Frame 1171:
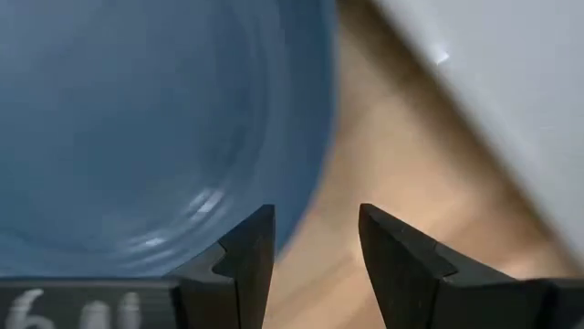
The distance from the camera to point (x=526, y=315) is 4.1 centimeters.
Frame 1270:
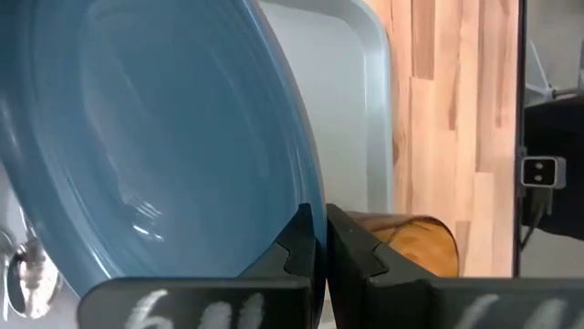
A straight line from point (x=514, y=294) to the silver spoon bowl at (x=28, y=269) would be 29.5 centimeters long.
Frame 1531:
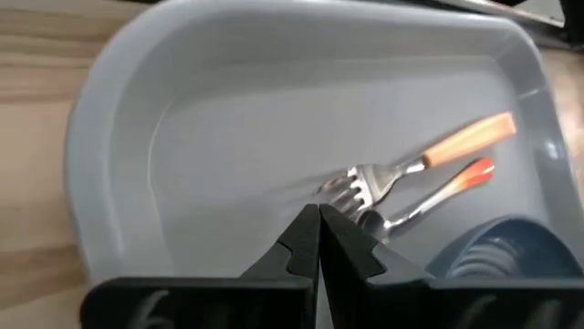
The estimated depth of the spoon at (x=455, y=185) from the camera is 19.5 centimeters.
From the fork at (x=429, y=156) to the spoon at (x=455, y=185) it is 3.5 centimeters.
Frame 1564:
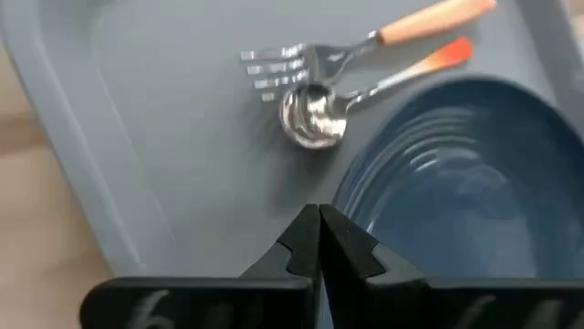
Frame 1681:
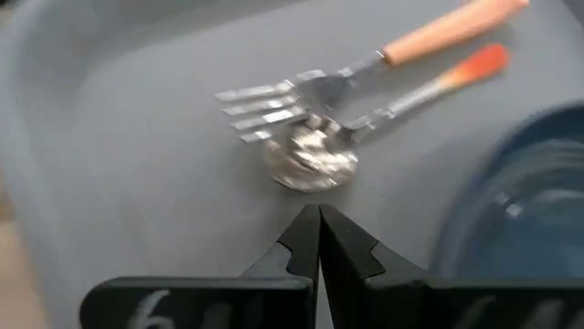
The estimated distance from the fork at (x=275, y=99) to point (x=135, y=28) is 7.4 centimeters.
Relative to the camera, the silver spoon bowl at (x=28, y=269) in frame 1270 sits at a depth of 21.8 centimeters.
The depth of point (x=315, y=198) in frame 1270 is 9.7 centimeters.
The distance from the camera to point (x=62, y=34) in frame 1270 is 13.3 centimeters.
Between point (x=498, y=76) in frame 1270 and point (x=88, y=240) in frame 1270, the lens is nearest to point (x=88, y=240) in frame 1270.
